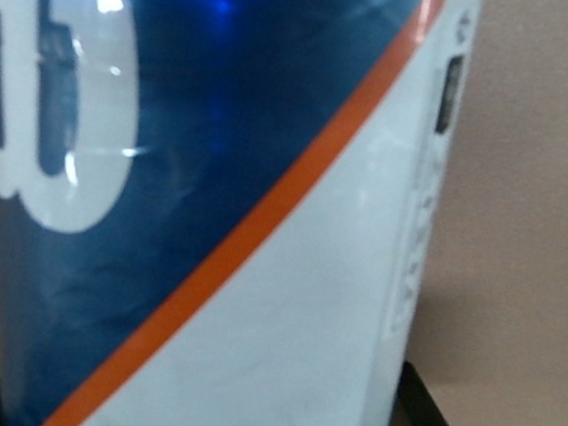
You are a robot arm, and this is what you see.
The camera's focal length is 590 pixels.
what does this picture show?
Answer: a blurry close-up of a glossy blue and white package with a diagonal orange stripe and part of some big white lettering, in front of a plain tan surface.
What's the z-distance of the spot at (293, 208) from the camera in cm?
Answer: The depth is 7.9 centimetres.
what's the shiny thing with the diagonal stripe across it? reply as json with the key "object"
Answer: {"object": "printed package"}
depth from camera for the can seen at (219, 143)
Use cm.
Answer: It's 7.4 centimetres away.
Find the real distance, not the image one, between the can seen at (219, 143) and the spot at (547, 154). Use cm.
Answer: Straight line: 9.5 centimetres.
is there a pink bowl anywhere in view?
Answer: no, there isn't one
